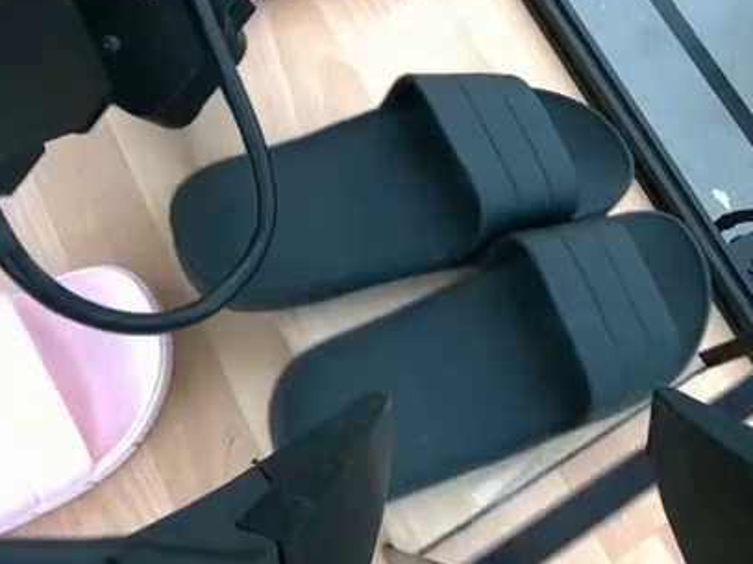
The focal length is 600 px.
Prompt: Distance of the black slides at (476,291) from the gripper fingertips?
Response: approximately 188 millimeters

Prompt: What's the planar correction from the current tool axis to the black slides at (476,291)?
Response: 2 millimeters left; 38 millimeters down

